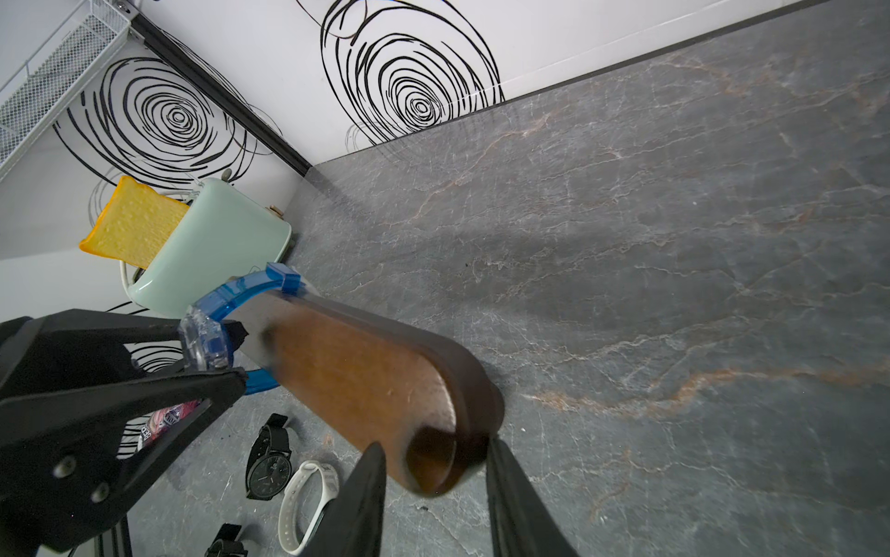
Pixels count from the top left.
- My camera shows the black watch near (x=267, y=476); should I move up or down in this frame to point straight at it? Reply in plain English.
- Move down in the image.
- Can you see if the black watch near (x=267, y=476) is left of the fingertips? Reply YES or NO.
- YES
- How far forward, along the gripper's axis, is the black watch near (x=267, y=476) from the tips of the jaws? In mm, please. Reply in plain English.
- 138 mm ahead.
